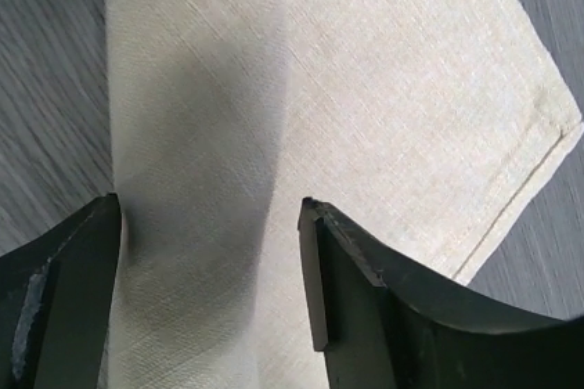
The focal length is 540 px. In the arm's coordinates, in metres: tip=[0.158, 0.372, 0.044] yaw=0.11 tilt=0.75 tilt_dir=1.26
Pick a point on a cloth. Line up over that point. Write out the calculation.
Cloth: at (320, 33)
Spot straight below the gripper: (208, 214)
Offset right in the picture ≈ 0.050 m
Offset up in the picture ≈ 0.051 m
Picture right, in the arm's axes = (cos(yaw), sin(yaw)) = (cos(0.11), sin(0.11)) = (0.994, 0.110)
Picture up, in the arm's axes = (-sin(yaw), cos(yaw)) = (-0.110, 0.994)
Move = offset right · picture right + offset up · picture up = 0.050 · (0.994, 0.110) + 0.051 · (-0.110, 0.994) = (0.044, 0.056) m
Target = tip + move = (0.158, 0.372) + (0.044, 0.056) = (0.202, 0.428) m
Distance to move = √(0.044² + 0.056²) = 0.071 m
Lined up to begin with (within 0.02 m)? 0.071 ≥ 0.02, so no
